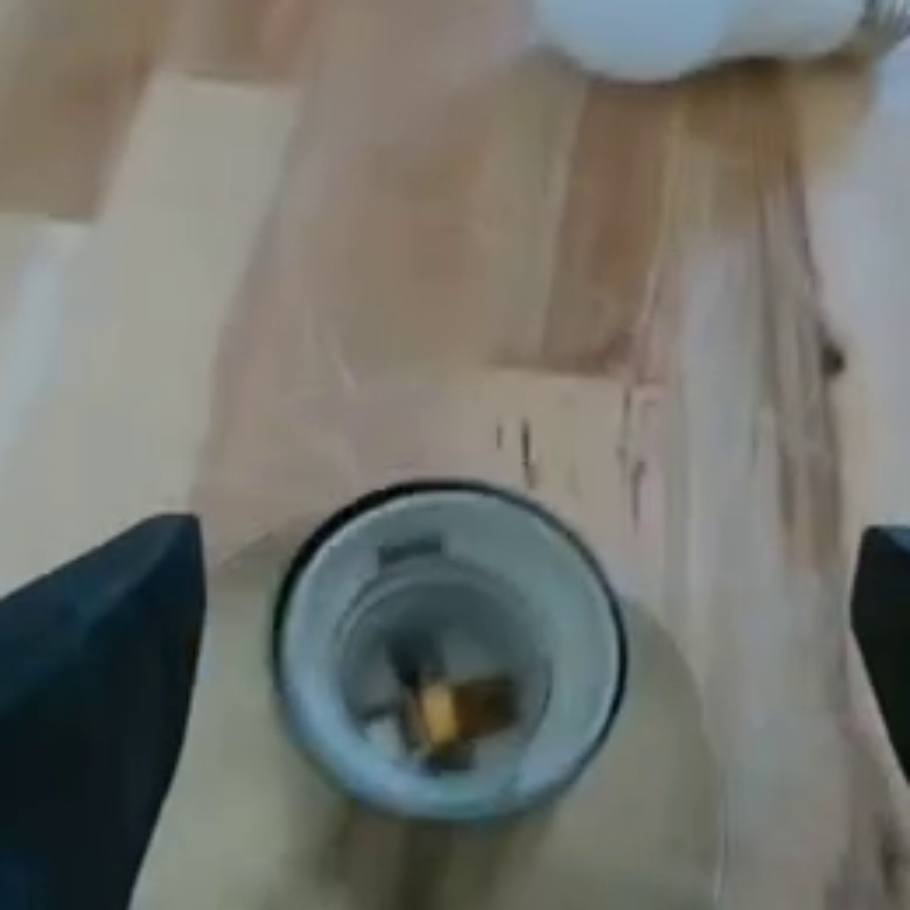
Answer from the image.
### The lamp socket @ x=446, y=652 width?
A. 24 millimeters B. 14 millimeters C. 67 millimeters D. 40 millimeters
D. 40 millimeters

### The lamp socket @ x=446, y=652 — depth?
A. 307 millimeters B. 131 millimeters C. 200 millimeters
B. 131 millimeters

